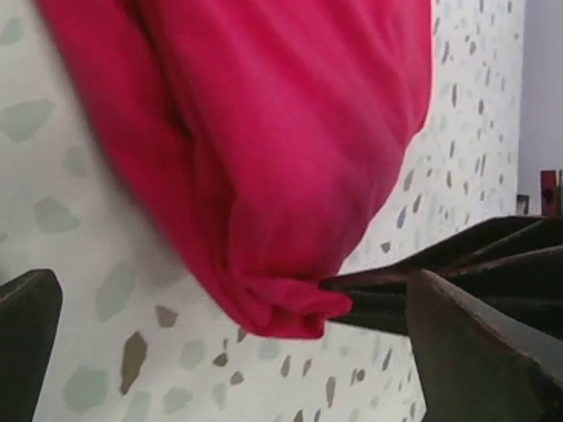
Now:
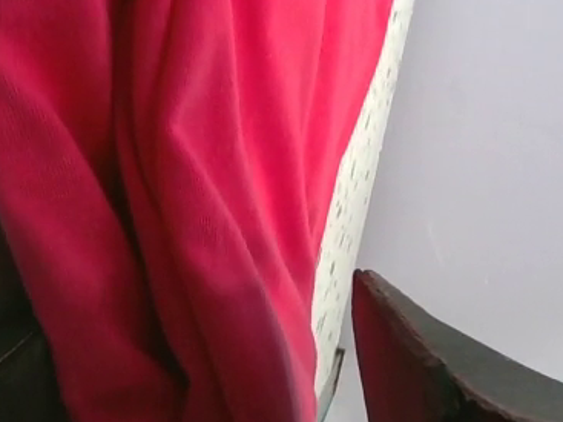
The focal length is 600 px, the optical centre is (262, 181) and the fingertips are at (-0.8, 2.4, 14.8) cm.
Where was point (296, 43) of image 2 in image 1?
out of view
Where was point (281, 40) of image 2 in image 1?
out of view
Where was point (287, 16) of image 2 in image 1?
out of view
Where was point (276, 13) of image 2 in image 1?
out of view
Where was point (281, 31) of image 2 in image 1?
out of view
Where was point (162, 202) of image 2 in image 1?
[163, 4]
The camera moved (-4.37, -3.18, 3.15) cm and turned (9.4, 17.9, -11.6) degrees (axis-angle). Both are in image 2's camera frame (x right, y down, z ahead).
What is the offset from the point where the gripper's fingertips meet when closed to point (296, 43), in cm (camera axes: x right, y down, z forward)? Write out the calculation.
In image 1: out of view, so can't triangulate
Depth by eye: about 17.1 cm
Right of the camera = (x - centre x) * depth / focal length = (296 - 262) * 17.1 / 600 = 1.0 cm
Down from the camera = (y - centre y) * depth / focal length = (43 - 181) * 17.1 / 600 = -3.9 cm
Offset = (right, down, depth) - fingertips = (1.0, -3.9, 17.1) - (-0.8, 2.4, 14.8) = (1.8, -6.3, 2.3) cm
If I closed now, would that point be between the fingertips? no
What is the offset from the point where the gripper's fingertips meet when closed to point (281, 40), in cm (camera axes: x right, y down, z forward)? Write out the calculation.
In image 1: out of view, so can't triangulate
Depth by eye: about 16.0 cm
Right of the camera = (x - centre x) * depth / focal length = (281 - 262) * 16.0 / 600 = 0.5 cm
Down from the camera = (y - centre y) * depth / focal length = (40 - 181) * 16.0 / 600 = -3.8 cm
Offset = (right, down, depth) - fingertips = (0.5, -3.8, 16.0) - (-0.8, 2.4, 14.8) = (1.3, -6.2, 1.2) cm
If I closed now, would that point be between the fingertips? no
